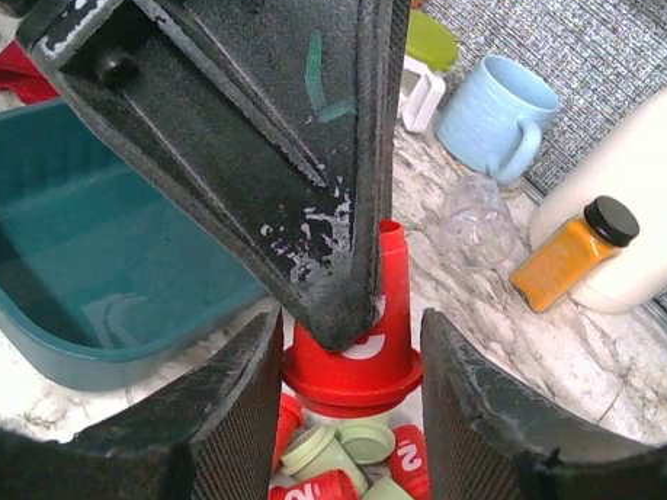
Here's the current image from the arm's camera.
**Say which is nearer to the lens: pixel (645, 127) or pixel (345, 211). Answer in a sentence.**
For pixel (645, 127) versus pixel (345, 211), closer to the camera is pixel (345, 211).

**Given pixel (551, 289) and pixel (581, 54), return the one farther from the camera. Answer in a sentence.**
Comparing how far pixel (551, 289) and pixel (581, 54) are from the camera, the farther is pixel (581, 54).

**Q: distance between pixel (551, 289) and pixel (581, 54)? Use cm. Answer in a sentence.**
The direct distance between pixel (551, 289) and pixel (581, 54) works out to 27.6 centimeters.

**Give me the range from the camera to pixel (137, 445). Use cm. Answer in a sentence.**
Along the camera's viewing axis, pixel (137, 445) is 6.9 centimeters out.

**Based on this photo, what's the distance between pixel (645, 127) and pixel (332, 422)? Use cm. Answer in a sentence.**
In the real scene, pixel (645, 127) and pixel (332, 422) are separated by 33.4 centimeters, point to point.

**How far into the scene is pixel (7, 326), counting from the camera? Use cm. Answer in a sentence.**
In this image, the depth of pixel (7, 326) is roughly 26.9 centimeters.

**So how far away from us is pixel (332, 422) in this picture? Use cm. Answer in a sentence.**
Looking through the camera, pixel (332, 422) is about 34.4 centimeters away.

